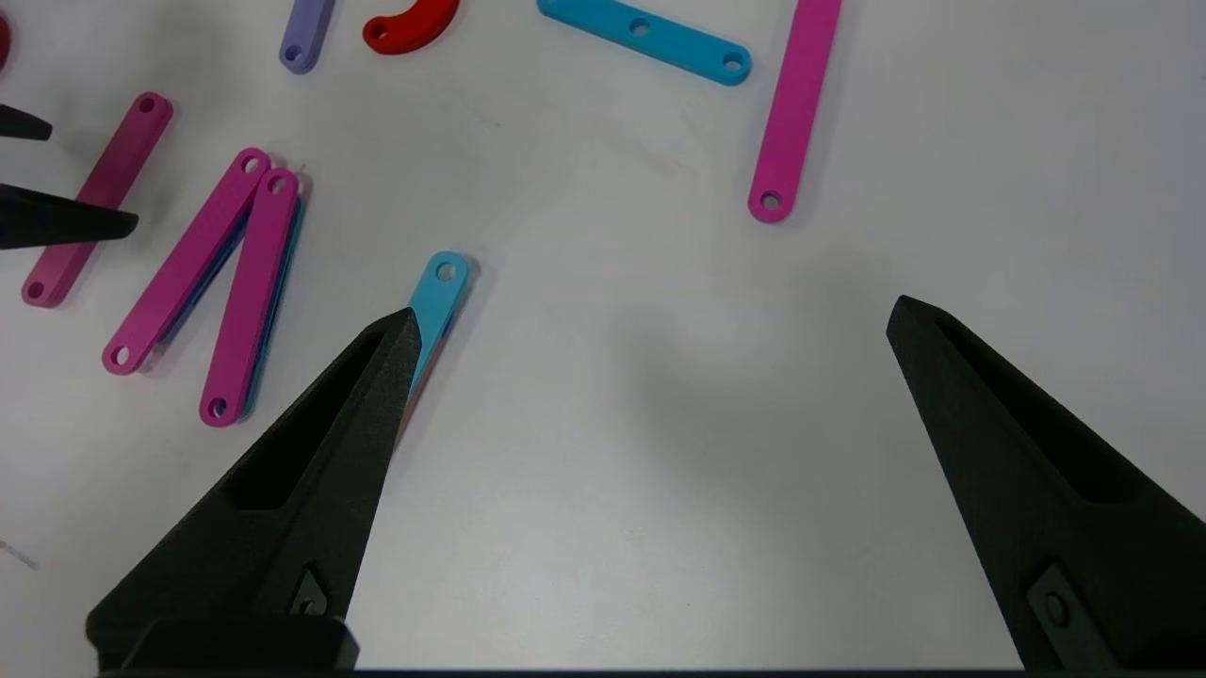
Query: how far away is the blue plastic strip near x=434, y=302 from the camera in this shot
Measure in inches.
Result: about 11.0 inches
